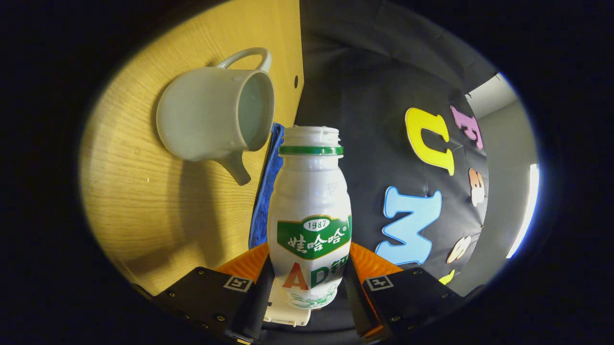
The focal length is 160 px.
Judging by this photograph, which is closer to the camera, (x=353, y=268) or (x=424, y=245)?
(x=353, y=268)

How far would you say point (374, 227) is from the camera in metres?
0.436

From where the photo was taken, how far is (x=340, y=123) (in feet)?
1.700

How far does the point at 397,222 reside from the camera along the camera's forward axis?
1.409 ft

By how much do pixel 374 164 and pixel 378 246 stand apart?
0.317 m

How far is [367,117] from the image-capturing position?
1.672 feet

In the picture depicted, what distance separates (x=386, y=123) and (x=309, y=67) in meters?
0.410

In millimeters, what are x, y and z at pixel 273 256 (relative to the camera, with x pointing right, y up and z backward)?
(-24, -62, -89)

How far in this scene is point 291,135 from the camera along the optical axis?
8.2cm

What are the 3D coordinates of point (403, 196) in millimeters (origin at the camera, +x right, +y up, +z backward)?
(325, -77, -441)

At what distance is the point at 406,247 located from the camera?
1.357 feet

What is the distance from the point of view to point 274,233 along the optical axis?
8.3 cm

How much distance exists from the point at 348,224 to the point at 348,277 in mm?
50

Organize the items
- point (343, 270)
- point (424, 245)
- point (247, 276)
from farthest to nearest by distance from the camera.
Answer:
1. point (424, 245)
2. point (343, 270)
3. point (247, 276)

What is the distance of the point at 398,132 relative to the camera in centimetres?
48.3

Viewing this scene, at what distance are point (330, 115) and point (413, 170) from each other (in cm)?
38.6

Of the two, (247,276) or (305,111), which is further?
(305,111)
